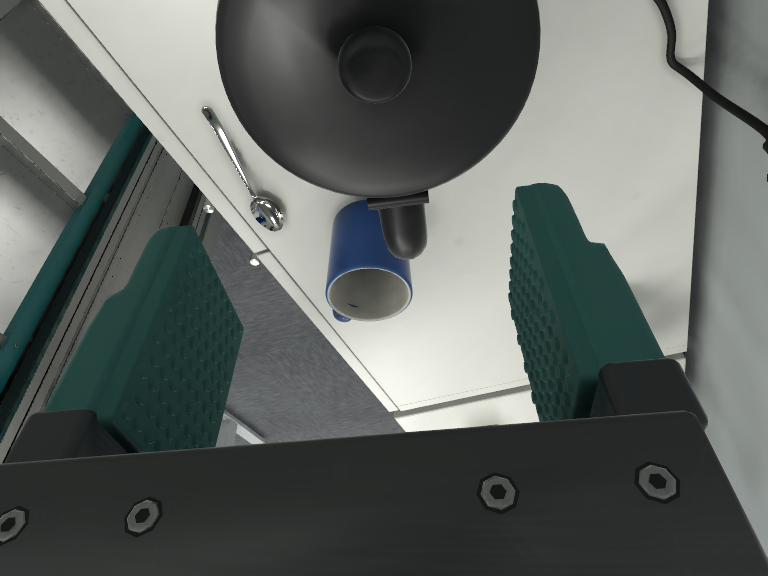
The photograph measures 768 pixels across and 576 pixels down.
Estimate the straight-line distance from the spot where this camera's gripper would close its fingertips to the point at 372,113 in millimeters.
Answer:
89

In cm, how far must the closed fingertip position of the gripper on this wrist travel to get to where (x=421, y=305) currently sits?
51.2

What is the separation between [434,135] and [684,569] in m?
0.18

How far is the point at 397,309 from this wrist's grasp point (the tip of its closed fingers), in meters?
0.37

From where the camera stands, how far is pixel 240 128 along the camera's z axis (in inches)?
17.76

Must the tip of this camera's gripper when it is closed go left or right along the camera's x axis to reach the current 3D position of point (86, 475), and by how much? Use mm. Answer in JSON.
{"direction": "left", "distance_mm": 34}

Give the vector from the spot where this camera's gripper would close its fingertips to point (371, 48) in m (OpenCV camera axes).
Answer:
(0.001, -0.068, 0.028)

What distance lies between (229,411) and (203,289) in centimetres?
264.9

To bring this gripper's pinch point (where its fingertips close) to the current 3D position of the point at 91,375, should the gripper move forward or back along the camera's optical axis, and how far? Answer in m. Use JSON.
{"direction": "back", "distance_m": 0.041}

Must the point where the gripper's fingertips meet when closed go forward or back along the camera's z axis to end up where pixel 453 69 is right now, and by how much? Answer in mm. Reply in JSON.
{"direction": "forward", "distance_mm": 54}

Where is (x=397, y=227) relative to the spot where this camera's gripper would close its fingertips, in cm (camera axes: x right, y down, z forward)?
(1.2, -2.5, 13.2)

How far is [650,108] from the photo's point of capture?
44.4 cm

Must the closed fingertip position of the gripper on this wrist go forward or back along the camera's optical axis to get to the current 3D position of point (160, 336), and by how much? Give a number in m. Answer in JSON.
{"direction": "back", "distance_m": 0.031}

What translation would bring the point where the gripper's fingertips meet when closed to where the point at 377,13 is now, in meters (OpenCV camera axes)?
(0.003, -0.085, 0.040)

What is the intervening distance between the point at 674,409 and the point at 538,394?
4.0 cm

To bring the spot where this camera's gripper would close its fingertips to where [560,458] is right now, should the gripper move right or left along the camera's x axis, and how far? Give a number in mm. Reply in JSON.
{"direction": "right", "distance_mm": 26}

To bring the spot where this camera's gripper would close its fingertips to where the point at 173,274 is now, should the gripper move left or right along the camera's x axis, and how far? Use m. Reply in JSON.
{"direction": "left", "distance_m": 0.039}

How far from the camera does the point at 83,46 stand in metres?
0.40

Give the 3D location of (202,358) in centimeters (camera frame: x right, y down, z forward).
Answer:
(-4.1, 1.6, 11.7)

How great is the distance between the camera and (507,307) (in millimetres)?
646
